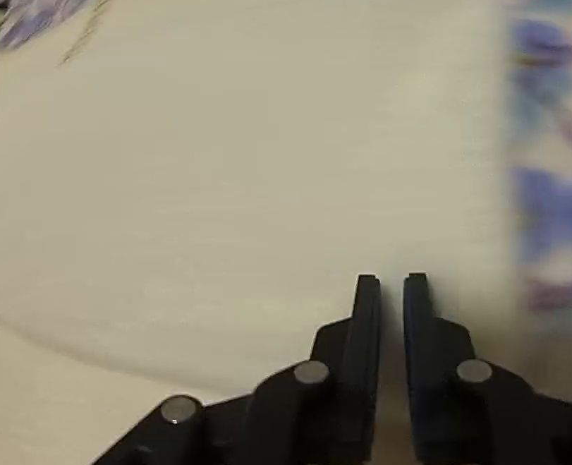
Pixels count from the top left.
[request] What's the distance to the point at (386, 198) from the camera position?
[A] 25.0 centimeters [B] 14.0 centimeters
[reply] [B]
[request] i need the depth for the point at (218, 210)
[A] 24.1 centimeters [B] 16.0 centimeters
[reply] [B]
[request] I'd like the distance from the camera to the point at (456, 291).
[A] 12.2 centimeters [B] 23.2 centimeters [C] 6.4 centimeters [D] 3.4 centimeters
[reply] [A]
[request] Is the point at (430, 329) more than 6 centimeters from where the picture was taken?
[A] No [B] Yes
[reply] [B]
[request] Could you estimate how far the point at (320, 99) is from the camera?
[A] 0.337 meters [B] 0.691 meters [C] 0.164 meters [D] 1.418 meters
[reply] [C]
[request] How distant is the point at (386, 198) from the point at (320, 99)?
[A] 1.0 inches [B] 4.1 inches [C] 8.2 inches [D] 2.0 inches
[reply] [D]
